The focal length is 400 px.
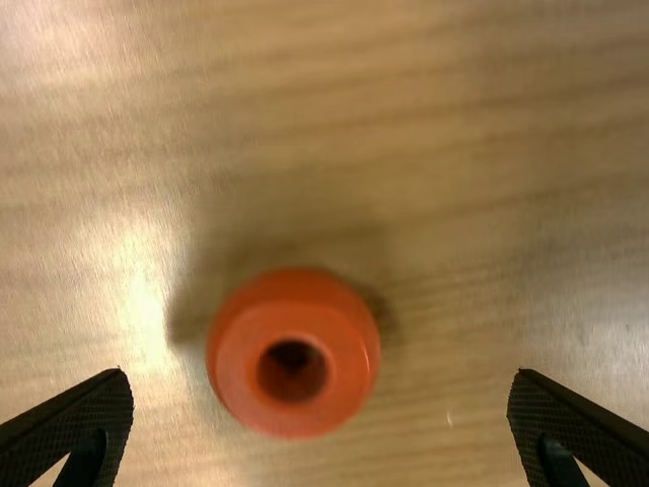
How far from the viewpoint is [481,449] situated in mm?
123

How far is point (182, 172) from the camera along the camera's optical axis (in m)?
0.101

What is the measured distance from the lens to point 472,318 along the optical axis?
0.112 m

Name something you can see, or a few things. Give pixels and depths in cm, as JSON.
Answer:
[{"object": "table", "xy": [508, 204], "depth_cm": 10.4}]

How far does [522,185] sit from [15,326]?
0.475 ft

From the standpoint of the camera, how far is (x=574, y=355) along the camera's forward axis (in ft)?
0.379

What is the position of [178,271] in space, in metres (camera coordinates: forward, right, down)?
(0.107, -0.038, 0.007)

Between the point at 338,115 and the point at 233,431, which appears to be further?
the point at 233,431

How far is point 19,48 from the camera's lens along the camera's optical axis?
0.304 ft

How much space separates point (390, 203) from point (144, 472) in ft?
0.370

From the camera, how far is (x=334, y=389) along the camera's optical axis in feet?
0.306

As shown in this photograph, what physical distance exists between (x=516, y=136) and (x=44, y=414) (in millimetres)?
119

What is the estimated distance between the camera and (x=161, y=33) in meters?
0.093

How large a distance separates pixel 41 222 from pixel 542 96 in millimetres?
133

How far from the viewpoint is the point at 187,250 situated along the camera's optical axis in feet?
0.346

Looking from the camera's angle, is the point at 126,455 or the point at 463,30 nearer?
the point at 463,30

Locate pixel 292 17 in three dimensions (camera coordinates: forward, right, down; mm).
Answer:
(92, -6, -54)
